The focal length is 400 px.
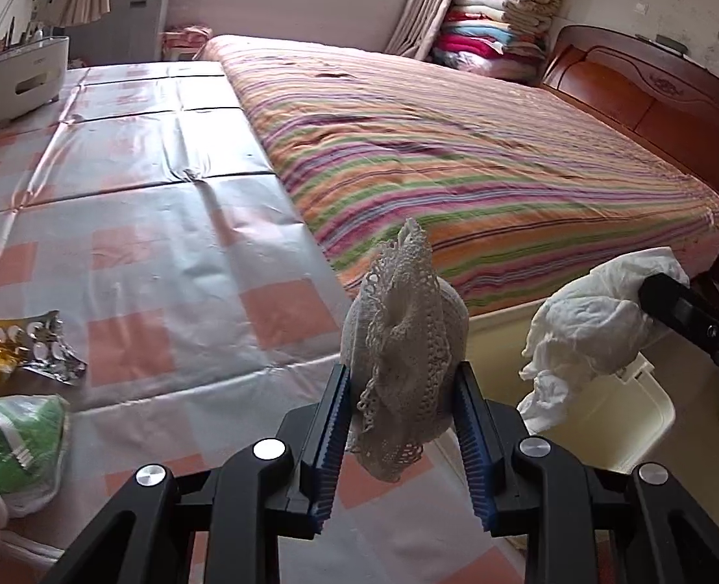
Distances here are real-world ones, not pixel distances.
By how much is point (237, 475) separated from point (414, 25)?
3.07 meters

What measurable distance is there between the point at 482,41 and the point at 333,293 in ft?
8.36

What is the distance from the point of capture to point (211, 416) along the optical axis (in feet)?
0.66

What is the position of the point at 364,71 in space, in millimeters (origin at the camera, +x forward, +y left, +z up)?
(996, -1, 617)

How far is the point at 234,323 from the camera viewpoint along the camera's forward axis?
0.26m

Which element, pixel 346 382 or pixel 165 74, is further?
pixel 165 74

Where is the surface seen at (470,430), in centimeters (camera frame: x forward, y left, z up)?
(8.8, -2.6, -3.3)

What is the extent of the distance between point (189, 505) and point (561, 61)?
108.59 inches

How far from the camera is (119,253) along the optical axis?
10.98 inches

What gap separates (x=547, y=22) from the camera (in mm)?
2047

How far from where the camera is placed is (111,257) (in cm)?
27.3

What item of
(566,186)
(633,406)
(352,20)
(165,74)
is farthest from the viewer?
(352,20)

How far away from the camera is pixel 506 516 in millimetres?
63

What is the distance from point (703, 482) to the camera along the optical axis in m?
0.69

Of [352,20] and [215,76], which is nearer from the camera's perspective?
[215,76]

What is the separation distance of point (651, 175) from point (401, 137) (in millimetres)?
1098

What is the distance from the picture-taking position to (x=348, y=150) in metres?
0.50

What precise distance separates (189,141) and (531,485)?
1.706 ft

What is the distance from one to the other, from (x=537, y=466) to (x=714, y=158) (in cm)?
216.8

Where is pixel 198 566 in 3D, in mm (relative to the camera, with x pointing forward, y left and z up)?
(129, 71, -116)

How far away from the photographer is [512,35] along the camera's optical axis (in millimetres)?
2005

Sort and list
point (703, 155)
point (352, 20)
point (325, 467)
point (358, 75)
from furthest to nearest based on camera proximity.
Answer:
point (352, 20) → point (703, 155) → point (358, 75) → point (325, 467)

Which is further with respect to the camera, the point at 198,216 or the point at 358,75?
the point at 358,75
